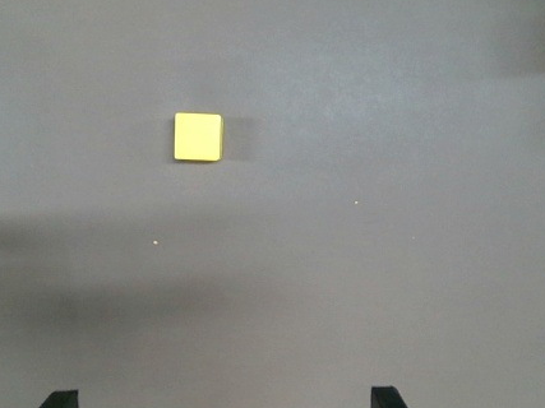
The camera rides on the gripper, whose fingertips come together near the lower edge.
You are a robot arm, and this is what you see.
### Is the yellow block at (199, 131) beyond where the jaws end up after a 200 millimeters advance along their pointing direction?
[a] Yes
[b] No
a

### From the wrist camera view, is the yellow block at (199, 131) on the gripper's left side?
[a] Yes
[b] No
a

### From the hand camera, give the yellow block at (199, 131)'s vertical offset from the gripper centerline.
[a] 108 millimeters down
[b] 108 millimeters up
b

